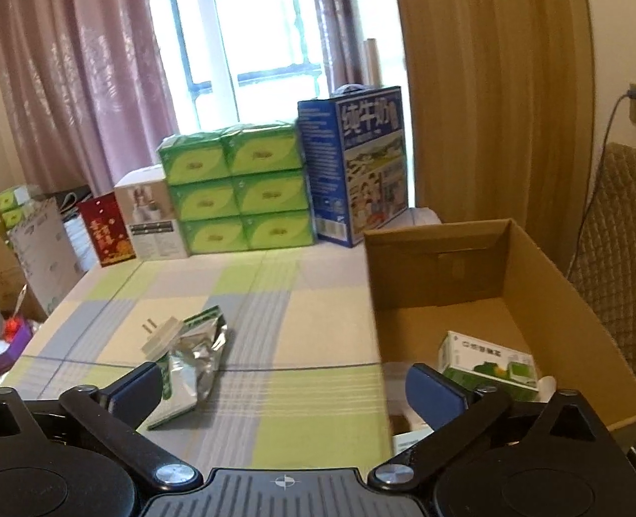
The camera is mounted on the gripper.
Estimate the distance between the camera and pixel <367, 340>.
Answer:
0.495 metres.
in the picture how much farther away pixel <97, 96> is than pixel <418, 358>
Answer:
0.956 metres.
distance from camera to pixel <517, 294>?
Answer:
0.463 metres.
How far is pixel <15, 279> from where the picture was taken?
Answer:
1.032 metres.
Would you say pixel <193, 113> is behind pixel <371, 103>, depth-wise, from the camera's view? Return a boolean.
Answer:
True
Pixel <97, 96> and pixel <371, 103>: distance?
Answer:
1.421 metres.
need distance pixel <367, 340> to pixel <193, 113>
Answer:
1.586 metres.
